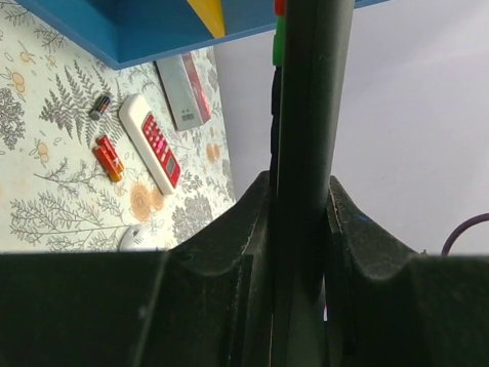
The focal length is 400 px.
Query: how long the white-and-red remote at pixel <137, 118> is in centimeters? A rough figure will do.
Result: 13cm
